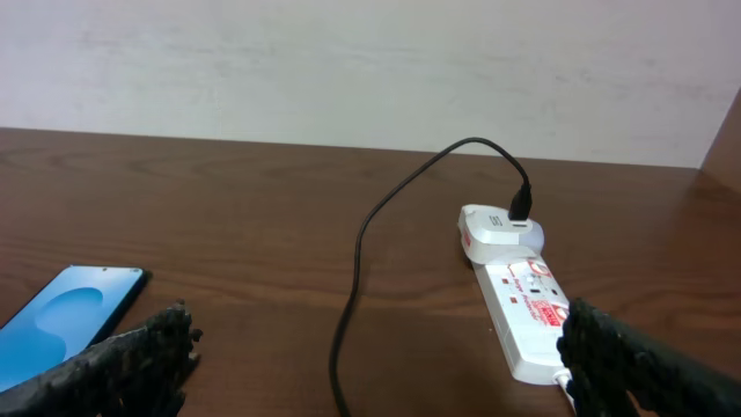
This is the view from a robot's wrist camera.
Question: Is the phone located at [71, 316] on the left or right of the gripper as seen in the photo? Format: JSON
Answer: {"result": "left"}

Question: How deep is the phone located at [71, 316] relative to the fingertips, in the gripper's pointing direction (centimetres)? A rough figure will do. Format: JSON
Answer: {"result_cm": 16}

